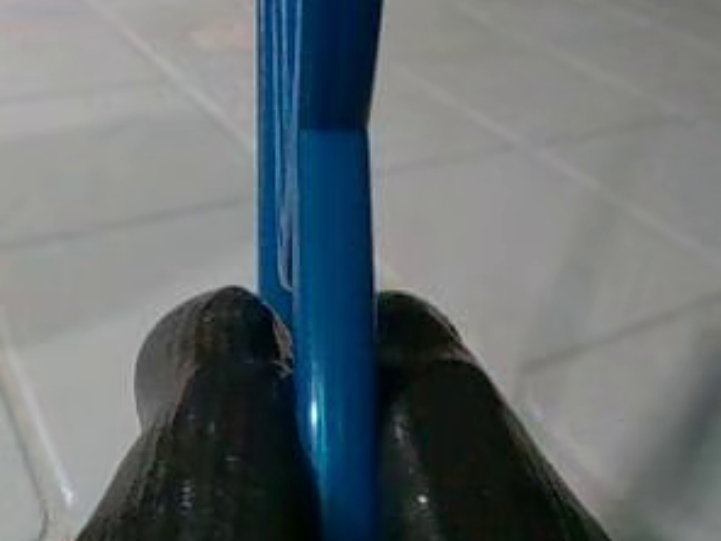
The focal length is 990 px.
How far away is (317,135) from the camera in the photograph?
0.268 feet

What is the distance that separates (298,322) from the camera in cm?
7.6

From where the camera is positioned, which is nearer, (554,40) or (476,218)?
(476,218)

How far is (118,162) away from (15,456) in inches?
5.90

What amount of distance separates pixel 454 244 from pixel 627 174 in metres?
0.112

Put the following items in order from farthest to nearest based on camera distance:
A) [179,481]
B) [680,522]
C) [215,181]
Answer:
[215,181] > [680,522] > [179,481]

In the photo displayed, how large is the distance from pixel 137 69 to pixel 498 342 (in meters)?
0.215

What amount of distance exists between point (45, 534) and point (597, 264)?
0.203 metres

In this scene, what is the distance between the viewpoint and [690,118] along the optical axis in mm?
473

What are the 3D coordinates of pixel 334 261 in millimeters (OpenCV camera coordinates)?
(-2, -1, 77)

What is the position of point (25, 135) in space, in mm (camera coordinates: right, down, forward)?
(-116, -47, 330)

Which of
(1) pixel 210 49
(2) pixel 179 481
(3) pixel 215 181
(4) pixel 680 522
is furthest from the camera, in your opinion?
(1) pixel 210 49

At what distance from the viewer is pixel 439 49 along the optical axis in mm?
516

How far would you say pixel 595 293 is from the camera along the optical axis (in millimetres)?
302

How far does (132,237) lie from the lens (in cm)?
27.6

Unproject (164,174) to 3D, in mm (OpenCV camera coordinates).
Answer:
(-65, -31, 318)

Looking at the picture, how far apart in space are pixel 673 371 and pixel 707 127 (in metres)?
0.227

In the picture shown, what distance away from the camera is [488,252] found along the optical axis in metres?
0.315

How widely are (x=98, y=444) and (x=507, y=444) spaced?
144 millimetres

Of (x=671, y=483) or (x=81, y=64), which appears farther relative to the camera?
(x=81, y=64)

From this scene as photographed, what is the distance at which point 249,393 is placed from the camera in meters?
0.072

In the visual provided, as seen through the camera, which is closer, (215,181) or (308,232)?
(308,232)

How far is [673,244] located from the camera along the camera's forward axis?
13.58 inches
